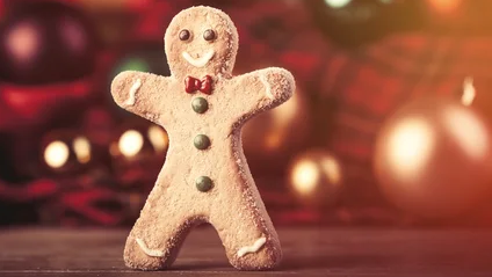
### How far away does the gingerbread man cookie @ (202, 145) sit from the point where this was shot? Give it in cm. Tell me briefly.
Measured from the camera, the gingerbread man cookie @ (202, 145) is 51.1 cm away.

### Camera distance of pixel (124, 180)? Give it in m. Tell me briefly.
Pixel (124, 180) lies at roughly 0.678 m from the camera.

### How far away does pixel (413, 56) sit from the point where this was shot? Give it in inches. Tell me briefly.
Pixel (413, 56) sits 28.6 in from the camera.

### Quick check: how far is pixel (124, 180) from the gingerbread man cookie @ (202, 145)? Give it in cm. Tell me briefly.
Going straight from pixel (124, 180) to the gingerbread man cookie @ (202, 145) covers 17.2 cm.

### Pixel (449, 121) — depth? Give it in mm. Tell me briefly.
Pixel (449, 121) appears at a camera distance of 638 mm.

